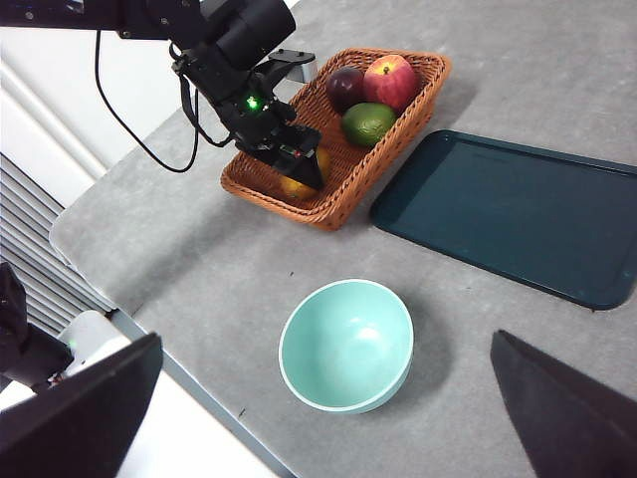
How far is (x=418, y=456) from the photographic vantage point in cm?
36.0

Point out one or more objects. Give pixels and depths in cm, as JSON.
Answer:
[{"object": "red fruit", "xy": [390, 79], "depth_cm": 55.1}, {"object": "dark purple fruit", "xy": [345, 89], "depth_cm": 59.4}, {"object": "green fruit", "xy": [368, 121], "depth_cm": 54.5}]

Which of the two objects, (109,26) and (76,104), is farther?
(76,104)

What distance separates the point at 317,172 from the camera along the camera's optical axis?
0.528 m

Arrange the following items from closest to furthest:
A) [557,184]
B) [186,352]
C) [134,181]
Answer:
1. [557,184]
2. [186,352]
3. [134,181]

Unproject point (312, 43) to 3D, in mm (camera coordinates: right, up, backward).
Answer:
(-27, 362, -839)

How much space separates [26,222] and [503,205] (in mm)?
1400

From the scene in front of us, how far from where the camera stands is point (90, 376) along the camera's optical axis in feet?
0.314

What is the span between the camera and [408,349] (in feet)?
1.205

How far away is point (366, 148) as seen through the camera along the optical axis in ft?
1.936

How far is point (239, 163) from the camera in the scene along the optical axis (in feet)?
1.920

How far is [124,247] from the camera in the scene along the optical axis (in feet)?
2.156

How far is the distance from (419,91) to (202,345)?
40.7cm

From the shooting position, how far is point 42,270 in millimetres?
1450

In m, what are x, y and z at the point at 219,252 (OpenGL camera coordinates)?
(-0.139, -0.019, -0.584)

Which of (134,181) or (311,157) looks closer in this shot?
(311,157)

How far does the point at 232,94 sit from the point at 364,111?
0.605 ft

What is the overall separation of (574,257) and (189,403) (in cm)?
40.1
